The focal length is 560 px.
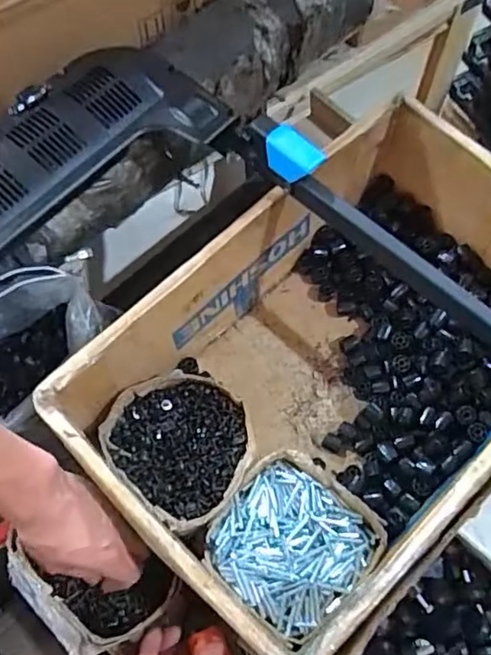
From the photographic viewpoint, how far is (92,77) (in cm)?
58.6

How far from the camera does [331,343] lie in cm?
72.3

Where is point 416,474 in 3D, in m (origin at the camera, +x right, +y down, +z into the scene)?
(0.192, 0.165, 0.604)

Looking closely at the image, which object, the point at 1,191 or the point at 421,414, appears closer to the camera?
the point at 1,191

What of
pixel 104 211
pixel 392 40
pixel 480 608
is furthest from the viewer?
pixel 392 40

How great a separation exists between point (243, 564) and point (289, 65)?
60.4 centimetres

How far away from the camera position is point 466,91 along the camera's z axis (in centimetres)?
151.2

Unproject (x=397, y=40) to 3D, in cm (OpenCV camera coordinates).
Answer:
(25.7, -47.2, 99.0)

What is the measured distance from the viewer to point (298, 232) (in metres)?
0.703

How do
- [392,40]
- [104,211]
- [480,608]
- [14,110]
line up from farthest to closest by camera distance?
[392,40]
[104,211]
[14,110]
[480,608]

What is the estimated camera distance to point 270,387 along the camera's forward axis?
2.294ft

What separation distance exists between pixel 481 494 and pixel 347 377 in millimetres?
230

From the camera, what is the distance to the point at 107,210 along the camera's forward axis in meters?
0.649

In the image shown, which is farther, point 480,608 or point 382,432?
point 382,432

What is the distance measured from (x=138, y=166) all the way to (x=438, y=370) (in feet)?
1.339

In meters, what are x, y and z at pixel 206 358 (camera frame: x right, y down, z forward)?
(-0.048, 0.042, 0.713)

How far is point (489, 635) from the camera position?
0.504m

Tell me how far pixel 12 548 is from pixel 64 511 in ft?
0.432

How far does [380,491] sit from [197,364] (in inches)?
10.39

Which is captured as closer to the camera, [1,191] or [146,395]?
[1,191]

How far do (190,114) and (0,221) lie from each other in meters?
0.206

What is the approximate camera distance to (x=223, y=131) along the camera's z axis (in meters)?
0.577

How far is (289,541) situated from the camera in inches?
22.09
